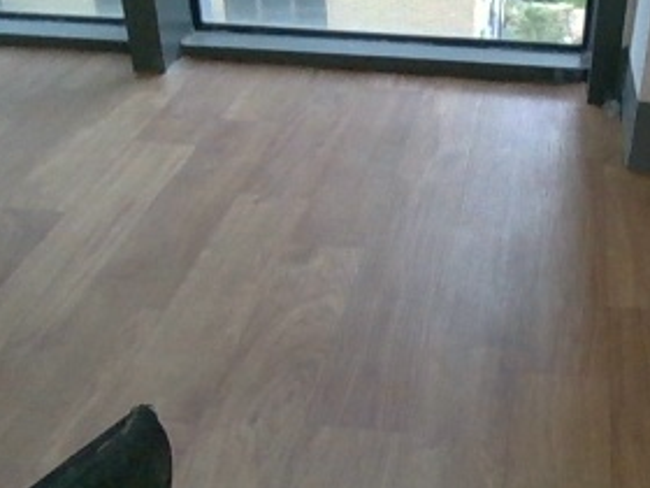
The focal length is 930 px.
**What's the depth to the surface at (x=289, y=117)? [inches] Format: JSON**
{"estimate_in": 57.6}

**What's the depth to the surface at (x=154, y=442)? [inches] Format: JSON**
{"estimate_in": 3.8}

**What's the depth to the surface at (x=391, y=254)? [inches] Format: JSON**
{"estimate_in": 43.4}

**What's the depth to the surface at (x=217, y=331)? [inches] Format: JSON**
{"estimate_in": 39.2}

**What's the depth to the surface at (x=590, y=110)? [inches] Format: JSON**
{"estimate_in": 56.3}

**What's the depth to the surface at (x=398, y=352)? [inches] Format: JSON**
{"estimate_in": 37.0}

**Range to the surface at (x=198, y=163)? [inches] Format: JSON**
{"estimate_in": 52.5}

